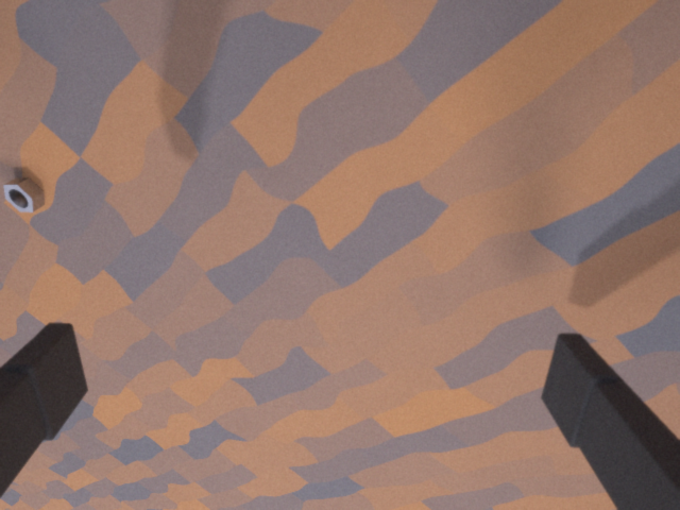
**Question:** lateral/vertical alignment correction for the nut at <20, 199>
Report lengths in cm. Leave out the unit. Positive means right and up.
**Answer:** (-9.6, 2.2)

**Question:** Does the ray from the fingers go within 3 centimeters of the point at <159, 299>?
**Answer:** no

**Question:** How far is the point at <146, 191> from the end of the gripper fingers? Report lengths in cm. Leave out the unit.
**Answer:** 7.3

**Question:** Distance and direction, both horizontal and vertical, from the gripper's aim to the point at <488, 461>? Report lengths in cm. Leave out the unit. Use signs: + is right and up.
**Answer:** (5.9, -7.0)

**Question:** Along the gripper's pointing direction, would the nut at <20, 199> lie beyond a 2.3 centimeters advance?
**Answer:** yes

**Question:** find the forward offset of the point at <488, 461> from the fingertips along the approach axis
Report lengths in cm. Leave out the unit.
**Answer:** 3.3

